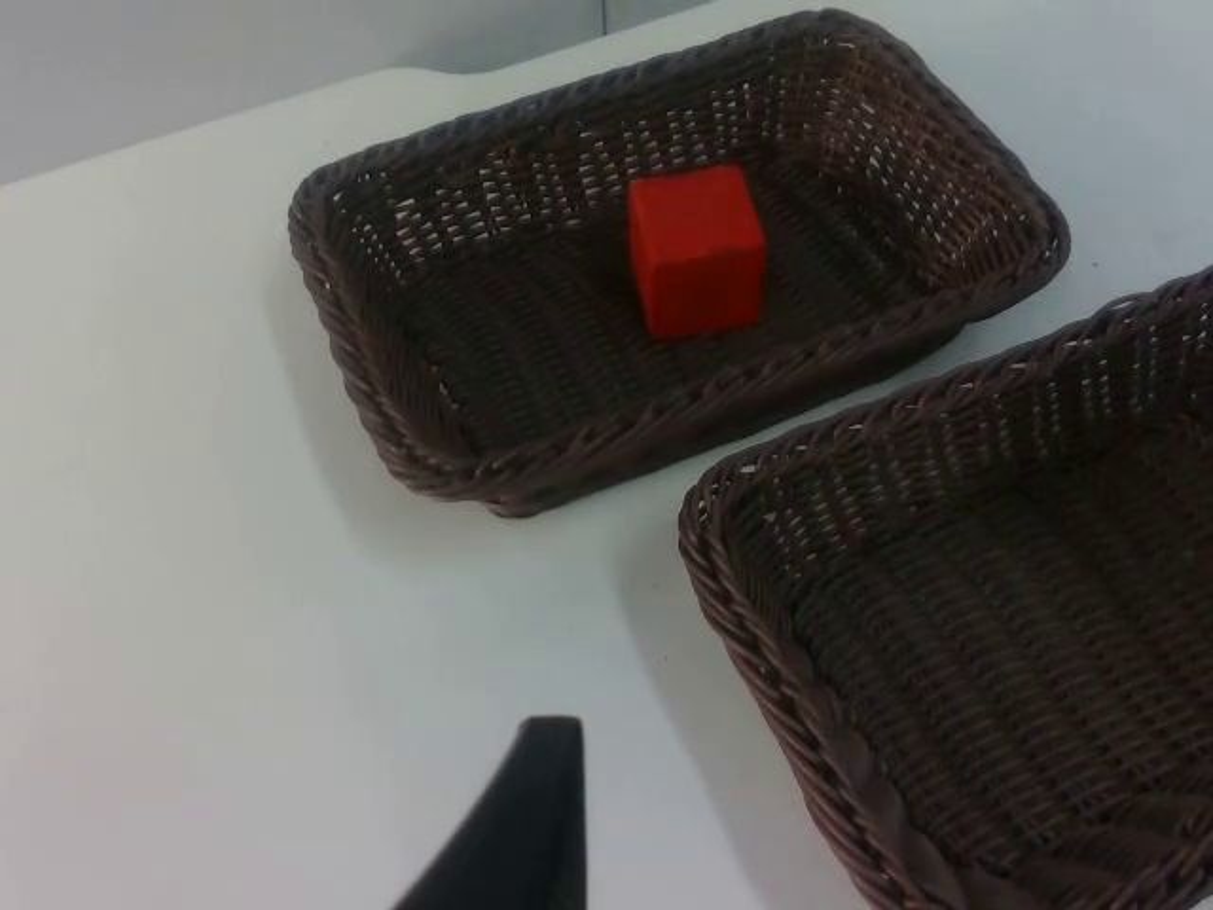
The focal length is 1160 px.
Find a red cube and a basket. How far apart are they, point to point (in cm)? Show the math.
Red cube: pixel (692, 222), depth ≈ 48.2 cm
Basket: pixel (461, 247), depth ≈ 54.3 cm
Offset across the image ≈ 10.4 cm
Depth offset = 54.3 - 48.2 = 6.1 cm
Distance = √(offset across the image² + depth offset²) = √(10.4² + 6.1²) = 12.1 cm
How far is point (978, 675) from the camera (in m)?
0.426
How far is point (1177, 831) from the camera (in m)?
0.090
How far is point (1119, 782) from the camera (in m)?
0.099
